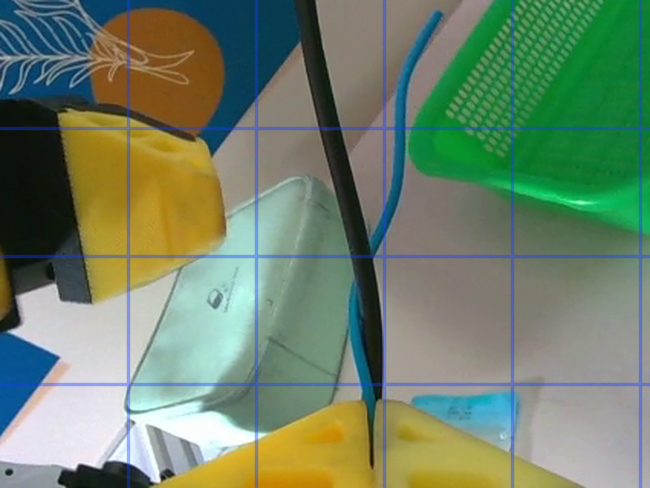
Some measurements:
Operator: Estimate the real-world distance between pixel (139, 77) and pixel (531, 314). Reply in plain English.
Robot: Just about 53 cm.
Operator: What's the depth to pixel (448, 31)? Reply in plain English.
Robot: 78 cm from the camera.
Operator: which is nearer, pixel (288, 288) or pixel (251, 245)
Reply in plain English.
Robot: That would be pixel (288, 288).
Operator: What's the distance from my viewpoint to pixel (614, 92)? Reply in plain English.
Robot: I'd say 48 cm.
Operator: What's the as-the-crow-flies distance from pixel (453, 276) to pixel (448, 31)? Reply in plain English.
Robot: ~41 cm
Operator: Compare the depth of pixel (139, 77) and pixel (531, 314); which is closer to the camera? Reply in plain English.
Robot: pixel (531, 314)
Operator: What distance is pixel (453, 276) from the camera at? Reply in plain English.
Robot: Estimated at 52 cm.
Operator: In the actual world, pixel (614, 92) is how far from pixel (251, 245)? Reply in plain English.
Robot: roughly 37 cm
